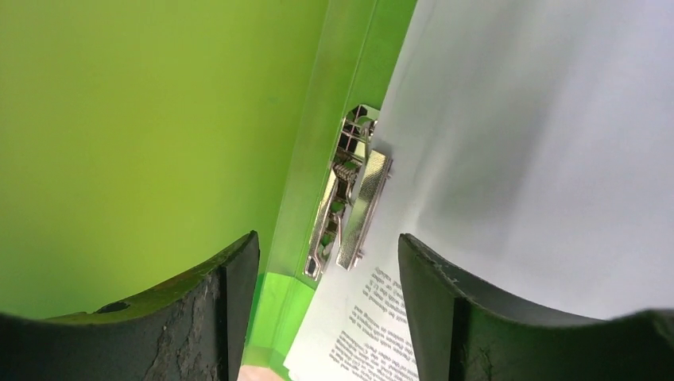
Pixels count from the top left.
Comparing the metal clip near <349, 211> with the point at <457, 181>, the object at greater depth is the metal clip near <349, 211>.
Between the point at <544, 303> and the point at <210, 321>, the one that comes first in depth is the point at <210, 321>.
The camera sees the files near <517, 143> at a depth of 13.3 cm.
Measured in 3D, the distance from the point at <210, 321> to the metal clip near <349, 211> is 10.2 cm.
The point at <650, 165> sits 11.5 cm from the camera.
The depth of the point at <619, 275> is 12.8 cm.
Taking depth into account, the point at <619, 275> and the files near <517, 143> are 6.3 cm apart.
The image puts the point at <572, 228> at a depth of 13.2 cm.
